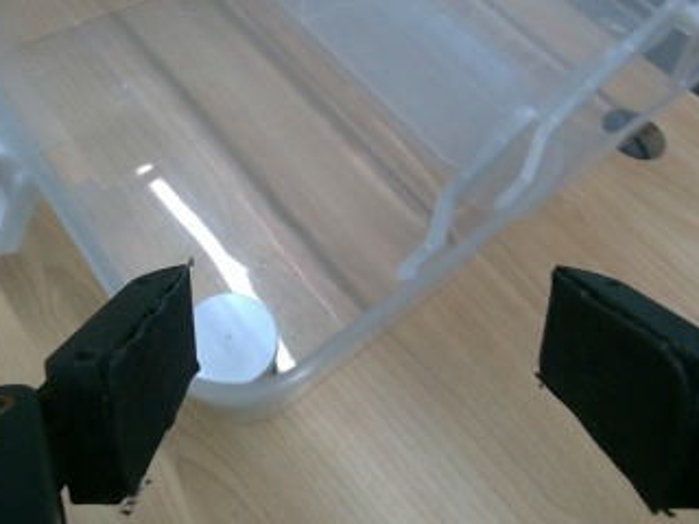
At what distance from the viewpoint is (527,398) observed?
0.26 m

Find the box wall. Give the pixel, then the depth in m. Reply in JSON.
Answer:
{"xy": [302, 378], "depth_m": 0.238}

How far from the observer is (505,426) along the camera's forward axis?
25.0 cm

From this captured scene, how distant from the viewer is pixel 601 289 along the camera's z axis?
3.31 inches

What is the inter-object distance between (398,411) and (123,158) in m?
0.22

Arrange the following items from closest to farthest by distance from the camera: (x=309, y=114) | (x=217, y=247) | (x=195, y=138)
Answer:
(x=217, y=247), (x=195, y=138), (x=309, y=114)

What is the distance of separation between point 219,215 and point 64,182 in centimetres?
9.3

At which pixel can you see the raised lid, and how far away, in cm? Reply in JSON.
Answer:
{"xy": [542, 99], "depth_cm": 37.1}

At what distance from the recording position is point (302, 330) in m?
0.26

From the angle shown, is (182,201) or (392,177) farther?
(392,177)

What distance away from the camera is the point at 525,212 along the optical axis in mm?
316

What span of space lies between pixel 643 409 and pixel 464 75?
0.34m

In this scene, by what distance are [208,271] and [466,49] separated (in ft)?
0.90

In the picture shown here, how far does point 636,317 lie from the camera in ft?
0.25

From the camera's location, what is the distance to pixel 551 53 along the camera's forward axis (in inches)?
15.70

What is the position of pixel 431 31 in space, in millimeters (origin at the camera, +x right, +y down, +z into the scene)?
(66, -187, 387)

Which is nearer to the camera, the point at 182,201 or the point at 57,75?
the point at 182,201

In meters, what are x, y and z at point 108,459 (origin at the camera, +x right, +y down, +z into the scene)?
(-0.034, 0.028, 0.065)

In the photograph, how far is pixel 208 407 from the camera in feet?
0.76
